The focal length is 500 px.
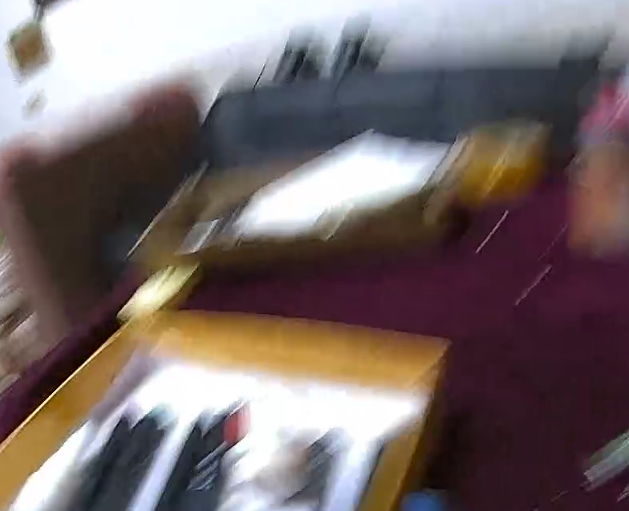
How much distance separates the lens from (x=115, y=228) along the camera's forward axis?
1.488 metres

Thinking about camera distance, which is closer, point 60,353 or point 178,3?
point 60,353

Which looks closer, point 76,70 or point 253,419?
point 253,419

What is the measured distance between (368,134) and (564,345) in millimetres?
1303

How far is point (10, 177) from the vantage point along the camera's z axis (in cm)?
114.0

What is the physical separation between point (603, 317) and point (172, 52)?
6.533 ft

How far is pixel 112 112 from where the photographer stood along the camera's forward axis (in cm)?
149.9

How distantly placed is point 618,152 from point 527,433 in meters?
0.288

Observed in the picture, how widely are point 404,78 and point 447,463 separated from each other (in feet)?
4.701

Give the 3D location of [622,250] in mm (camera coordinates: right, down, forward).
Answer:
(290, -21, 407)

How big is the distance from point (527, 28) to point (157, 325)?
63.79 inches

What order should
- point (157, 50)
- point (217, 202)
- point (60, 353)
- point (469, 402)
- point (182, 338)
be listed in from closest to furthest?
point (469, 402) → point (182, 338) → point (60, 353) → point (217, 202) → point (157, 50)

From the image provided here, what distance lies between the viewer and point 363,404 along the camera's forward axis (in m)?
0.277

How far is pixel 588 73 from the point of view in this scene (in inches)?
50.70

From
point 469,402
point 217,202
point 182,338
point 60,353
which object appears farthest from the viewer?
point 217,202

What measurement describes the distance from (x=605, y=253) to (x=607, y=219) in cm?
3.3

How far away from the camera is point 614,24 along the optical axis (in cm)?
131.8

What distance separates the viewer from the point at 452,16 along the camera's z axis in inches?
59.88

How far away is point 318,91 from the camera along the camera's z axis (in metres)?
1.574

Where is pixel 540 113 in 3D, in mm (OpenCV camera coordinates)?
(665, -463, 1346)

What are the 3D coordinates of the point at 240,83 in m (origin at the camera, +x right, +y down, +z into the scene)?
(-0.269, -0.658, 1.773)

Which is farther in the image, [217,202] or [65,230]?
[65,230]

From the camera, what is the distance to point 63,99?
85.26 inches
